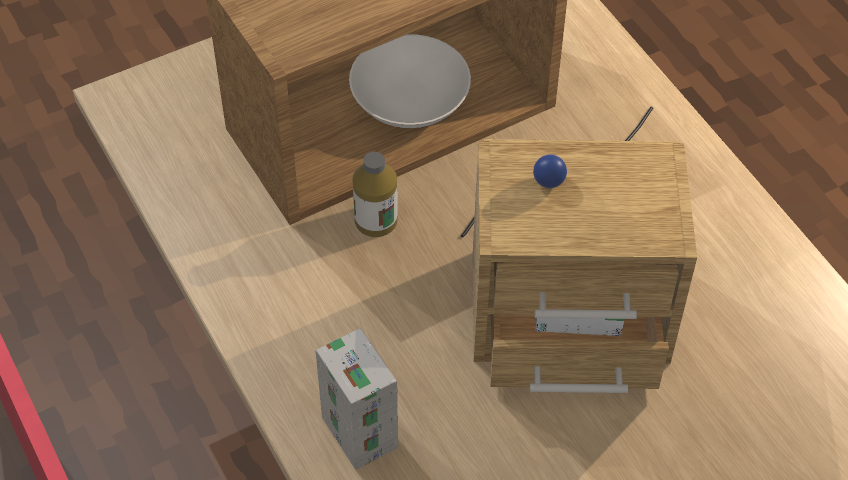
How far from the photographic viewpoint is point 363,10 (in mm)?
2055

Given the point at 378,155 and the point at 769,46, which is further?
the point at 769,46

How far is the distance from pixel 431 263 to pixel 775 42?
1.484 metres

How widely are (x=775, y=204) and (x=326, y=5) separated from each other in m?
0.725

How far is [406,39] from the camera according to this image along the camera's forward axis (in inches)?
93.03

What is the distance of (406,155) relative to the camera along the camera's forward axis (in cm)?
228.5

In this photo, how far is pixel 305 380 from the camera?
207.3cm

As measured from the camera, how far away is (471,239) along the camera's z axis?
2215 millimetres

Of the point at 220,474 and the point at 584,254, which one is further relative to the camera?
the point at 220,474

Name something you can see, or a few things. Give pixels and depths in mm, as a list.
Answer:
- bowl (410,81): 2368 mm
- bottle (375,196): 2141 mm

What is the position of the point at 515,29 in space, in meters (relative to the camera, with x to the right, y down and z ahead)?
(0.139, -0.320, 2.339)

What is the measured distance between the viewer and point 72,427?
9.161 ft

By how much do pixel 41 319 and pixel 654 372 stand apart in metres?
1.380

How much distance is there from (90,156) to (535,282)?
1519 millimetres

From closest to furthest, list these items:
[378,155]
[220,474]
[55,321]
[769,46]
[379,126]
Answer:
[378,155]
[379,126]
[220,474]
[55,321]
[769,46]

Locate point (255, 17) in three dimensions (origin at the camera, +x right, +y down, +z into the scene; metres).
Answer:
(-0.224, -0.296, 2.047)

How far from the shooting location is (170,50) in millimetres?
3351

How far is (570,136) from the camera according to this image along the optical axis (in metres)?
2.332
